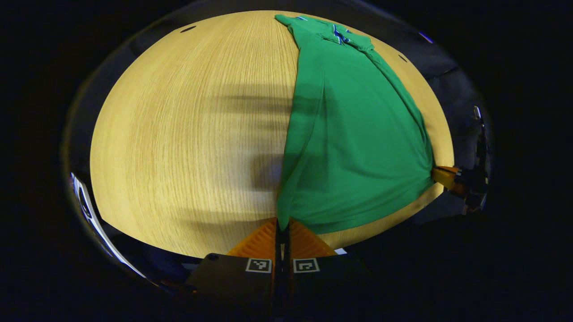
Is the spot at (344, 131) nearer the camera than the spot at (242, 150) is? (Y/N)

N.

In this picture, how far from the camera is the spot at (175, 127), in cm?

12.0

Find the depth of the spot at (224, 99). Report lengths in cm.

13.1

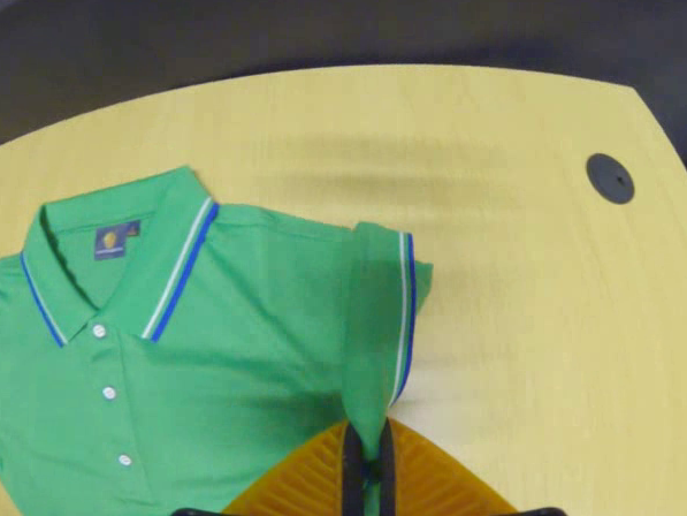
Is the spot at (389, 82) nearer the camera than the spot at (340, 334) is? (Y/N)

N.

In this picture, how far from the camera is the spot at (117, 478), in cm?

16.3

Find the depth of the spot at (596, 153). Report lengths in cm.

26.2

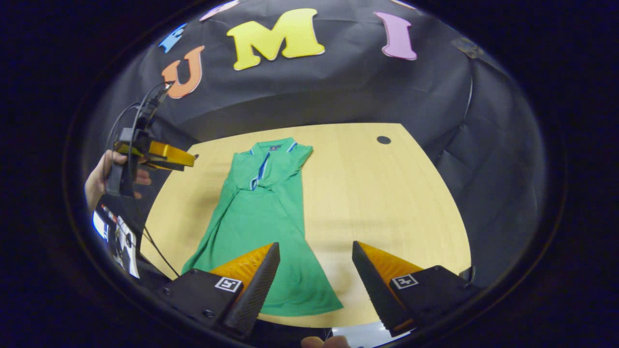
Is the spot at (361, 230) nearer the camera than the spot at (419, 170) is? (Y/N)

Y.

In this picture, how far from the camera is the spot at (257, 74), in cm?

43.3

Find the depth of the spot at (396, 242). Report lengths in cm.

25.3

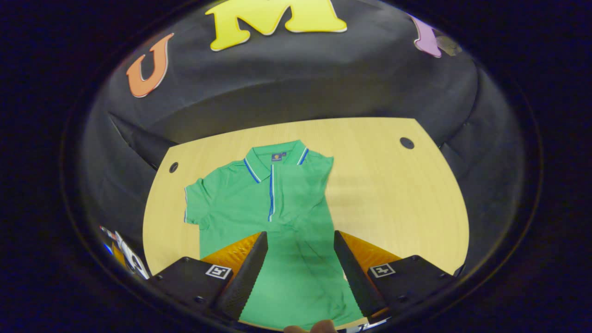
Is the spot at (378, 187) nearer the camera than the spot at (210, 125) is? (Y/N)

Y.

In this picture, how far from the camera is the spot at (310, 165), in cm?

35.3

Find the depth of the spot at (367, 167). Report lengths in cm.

33.8

